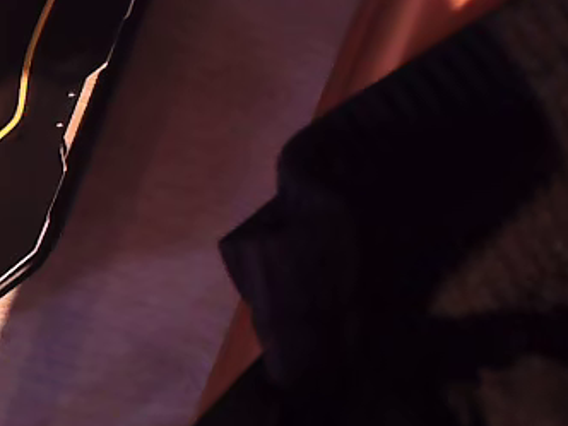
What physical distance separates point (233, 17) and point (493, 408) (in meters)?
0.51

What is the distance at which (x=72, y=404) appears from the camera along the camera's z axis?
2.104 ft

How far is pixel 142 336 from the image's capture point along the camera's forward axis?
0.65 metres

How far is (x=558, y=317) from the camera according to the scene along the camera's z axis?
0.17 meters

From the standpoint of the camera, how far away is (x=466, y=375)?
0.16m

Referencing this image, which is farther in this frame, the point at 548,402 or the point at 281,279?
the point at 548,402

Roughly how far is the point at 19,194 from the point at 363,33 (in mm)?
461

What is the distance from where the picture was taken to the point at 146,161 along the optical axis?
2.057 ft

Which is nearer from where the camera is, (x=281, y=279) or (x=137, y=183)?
(x=281, y=279)

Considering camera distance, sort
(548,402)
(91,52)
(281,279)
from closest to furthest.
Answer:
(281,279) < (548,402) < (91,52)

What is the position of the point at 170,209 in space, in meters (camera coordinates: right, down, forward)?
(-0.093, -0.003, 0.637)

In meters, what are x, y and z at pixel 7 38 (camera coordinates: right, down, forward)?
(-0.196, -0.124, 0.555)

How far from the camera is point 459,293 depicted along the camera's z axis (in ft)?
0.53

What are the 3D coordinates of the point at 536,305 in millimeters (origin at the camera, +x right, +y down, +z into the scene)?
(54, 20, 167)

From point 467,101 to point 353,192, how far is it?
29 millimetres

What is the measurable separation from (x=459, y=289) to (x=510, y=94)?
4.1 cm

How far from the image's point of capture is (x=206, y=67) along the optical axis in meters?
0.63

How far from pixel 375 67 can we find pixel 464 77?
17 millimetres

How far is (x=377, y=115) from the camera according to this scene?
144 mm

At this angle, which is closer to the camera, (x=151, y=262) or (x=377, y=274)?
(x=377, y=274)

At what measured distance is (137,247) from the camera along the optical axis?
2.083 ft

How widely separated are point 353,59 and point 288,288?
0.214ft

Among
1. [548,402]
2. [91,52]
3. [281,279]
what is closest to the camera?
[281,279]
